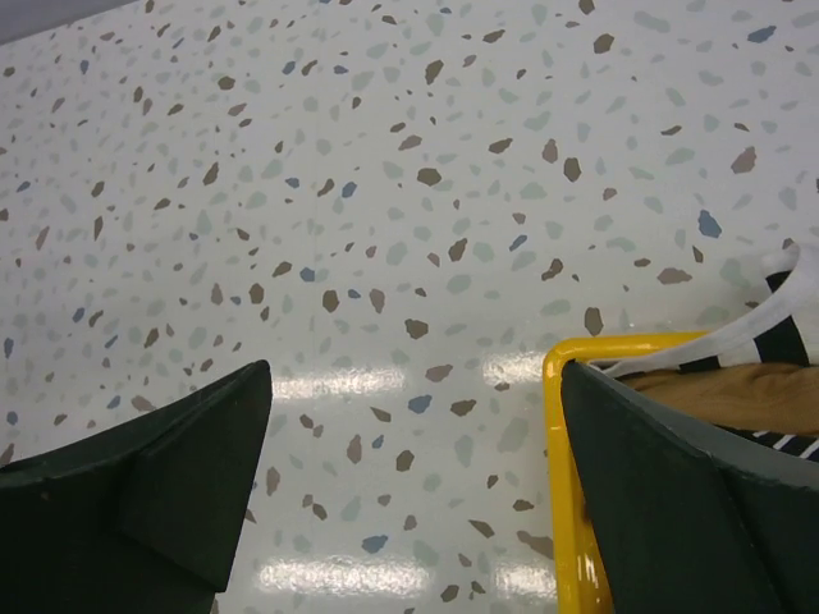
Does the gripper overshoot the tan cloth at (772, 395) with its fingertips when it advances 10 cm in its pointing direction?
(a) No (b) Yes
Answer: b
On the image's horizontal axis, does the tan cloth at (772, 395) fall left or right of the yellow bin at (584, 594)?
(a) left (b) right
Answer: b
To head to the yellow bin at (584, 594), should the tan cloth at (772, 395) move down or up in the image?
(a) up (b) down
Answer: b
